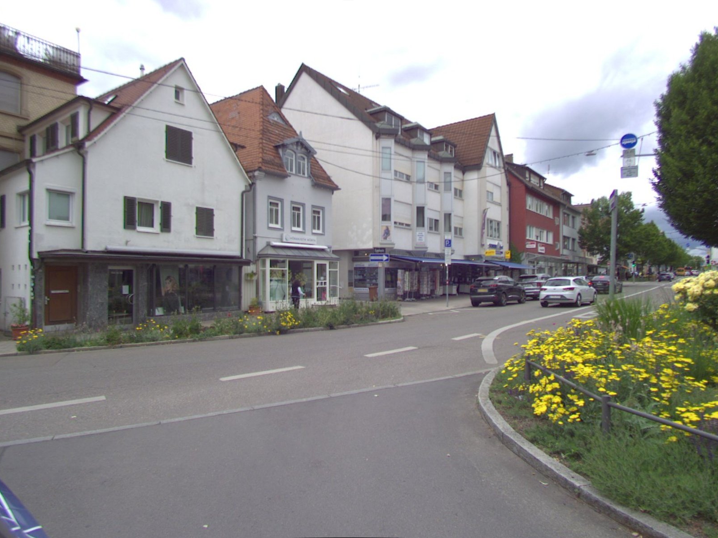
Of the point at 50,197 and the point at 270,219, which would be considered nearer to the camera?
the point at 50,197

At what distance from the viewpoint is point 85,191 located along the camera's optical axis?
579 inches

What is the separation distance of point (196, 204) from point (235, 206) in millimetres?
1982

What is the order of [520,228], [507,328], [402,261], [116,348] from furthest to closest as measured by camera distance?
[520,228]
[402,261]
[507,328]
[116,348]

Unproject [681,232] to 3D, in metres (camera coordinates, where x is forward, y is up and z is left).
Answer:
(13.96, 1.09, -9.93)

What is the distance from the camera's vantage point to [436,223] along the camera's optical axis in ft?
109

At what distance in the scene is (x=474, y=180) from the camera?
36017 millimetres

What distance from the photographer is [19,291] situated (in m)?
14.4

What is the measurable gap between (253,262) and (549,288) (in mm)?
13858

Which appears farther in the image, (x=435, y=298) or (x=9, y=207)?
(x=435, y=298)

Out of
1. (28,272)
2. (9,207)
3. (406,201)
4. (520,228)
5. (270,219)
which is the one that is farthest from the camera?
(520,228)

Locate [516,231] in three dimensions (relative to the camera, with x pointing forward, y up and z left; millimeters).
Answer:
(41886, 3413, -14672)

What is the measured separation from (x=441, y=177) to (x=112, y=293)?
2438 cm

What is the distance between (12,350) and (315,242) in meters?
14.6

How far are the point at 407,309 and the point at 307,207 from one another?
739 centimetres

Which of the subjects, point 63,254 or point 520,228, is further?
point 520,228

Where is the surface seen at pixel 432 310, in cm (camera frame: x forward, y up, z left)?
(2288, -207, -374)

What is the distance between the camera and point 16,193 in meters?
14.9

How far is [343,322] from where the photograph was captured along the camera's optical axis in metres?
15.6

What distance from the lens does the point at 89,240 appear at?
1478 centimetres

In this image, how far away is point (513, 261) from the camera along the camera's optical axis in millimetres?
41848

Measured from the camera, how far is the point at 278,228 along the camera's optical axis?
857 inches

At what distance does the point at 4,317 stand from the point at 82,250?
3.87 m
